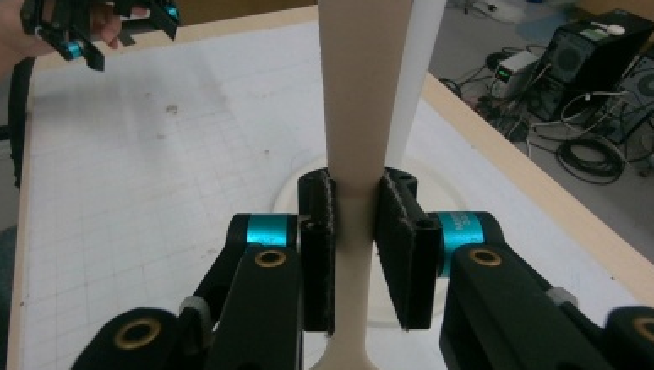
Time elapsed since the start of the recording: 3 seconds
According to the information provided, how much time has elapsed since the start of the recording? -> The time elapsed since the start of the recording is 3 seconds.
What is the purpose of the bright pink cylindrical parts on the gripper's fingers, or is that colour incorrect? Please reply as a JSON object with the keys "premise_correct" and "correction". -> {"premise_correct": false, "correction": "The cylindrical parts on the gripper's fingers are bright blue, not pink."}
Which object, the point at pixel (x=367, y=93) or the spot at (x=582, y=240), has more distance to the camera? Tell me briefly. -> The spot at (x=582, y=240), I'd say.
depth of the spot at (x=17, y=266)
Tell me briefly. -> Depth: 33.7 centimeters.
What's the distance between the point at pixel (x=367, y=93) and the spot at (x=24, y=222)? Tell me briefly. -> My estimate is 42.6 centimeters.
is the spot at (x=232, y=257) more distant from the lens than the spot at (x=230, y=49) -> No
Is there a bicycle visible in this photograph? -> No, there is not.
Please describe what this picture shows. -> The picture shows a black gripper with bright blue parts holding a long beige object over a white table surface, with a hand at the upper left and electronic equipment and cables on the floor at the upper right.
